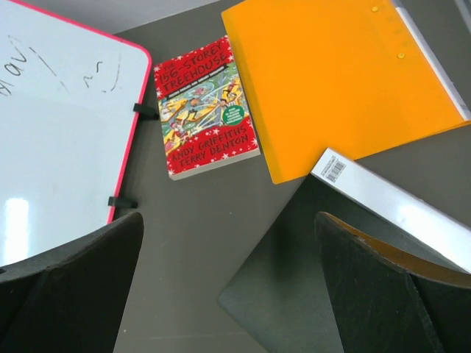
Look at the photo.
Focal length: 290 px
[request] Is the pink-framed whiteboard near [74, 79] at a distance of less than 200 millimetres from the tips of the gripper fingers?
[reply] No.
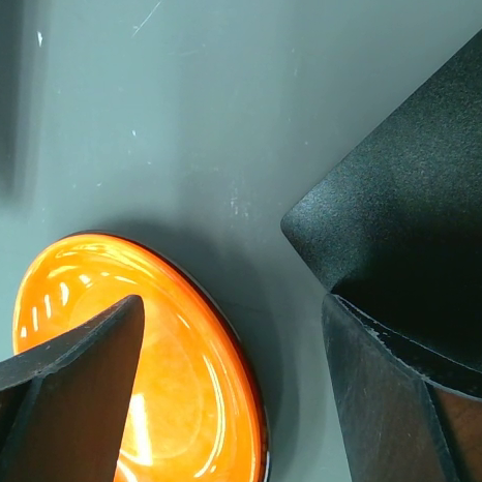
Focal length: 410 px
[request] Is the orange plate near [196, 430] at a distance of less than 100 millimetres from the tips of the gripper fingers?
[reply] Yes.
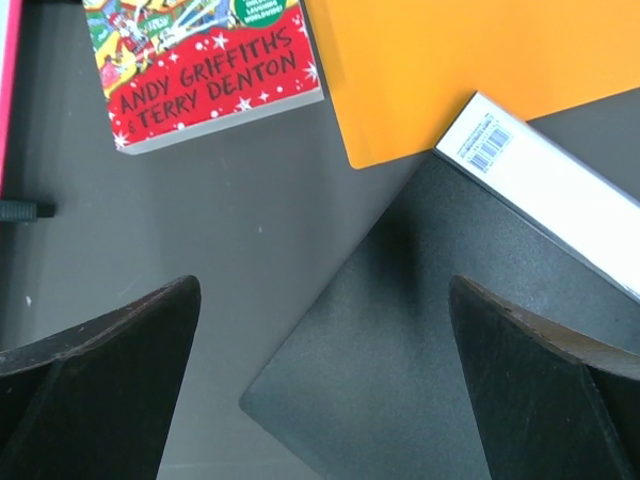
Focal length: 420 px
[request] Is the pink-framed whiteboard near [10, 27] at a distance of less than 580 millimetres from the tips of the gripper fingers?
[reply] Yes.
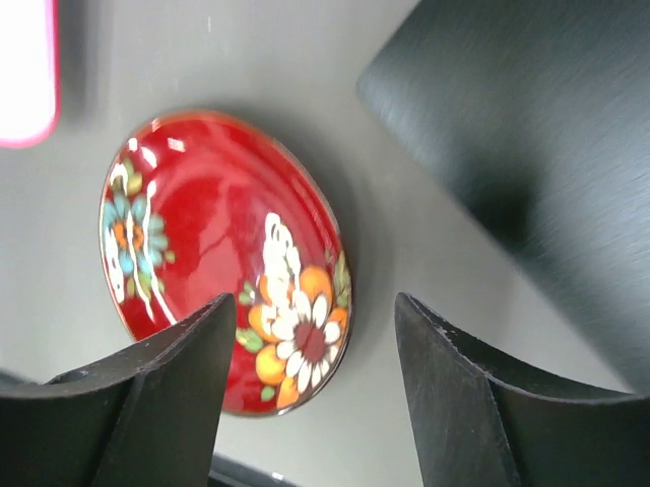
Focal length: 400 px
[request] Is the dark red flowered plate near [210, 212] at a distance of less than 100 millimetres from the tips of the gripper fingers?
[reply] Yes.
